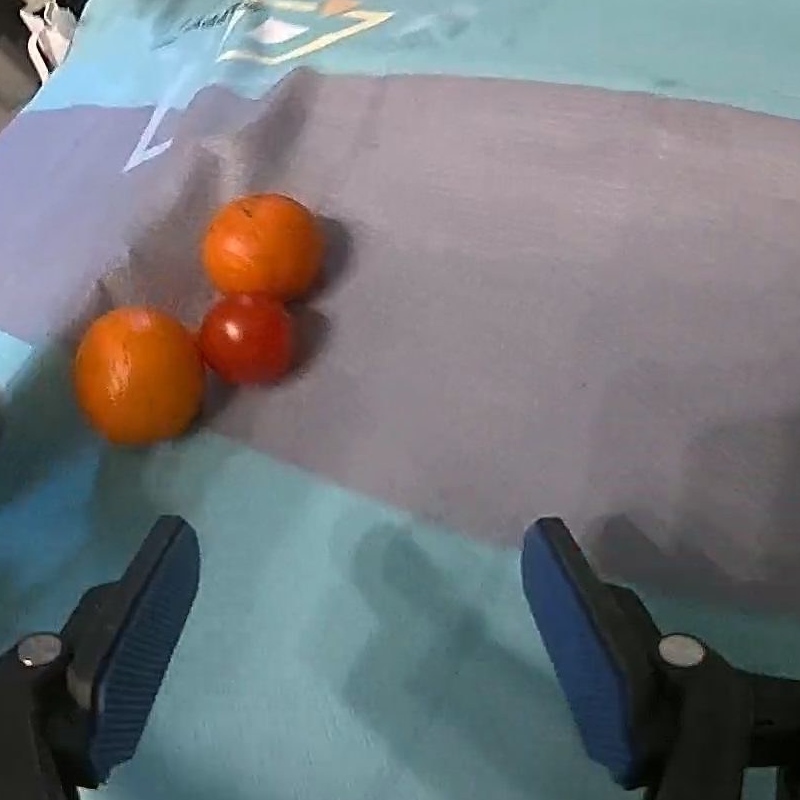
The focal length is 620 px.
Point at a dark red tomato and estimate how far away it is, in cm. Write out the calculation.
Pixel: (244, 339)
Edge pixels: (199, 339), (294, 339)
Apparent size = 294 - 199 = 95 px
True size ≈ 3.1 cm
Distance = focal length × true size / apparent size = 620 × 3.1 / 95 = 20.2 cm
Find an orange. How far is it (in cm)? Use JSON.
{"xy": [139, 366], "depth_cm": 18.3}
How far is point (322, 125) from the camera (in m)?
0.247
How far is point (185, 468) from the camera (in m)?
0.194
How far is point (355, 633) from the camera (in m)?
0.151
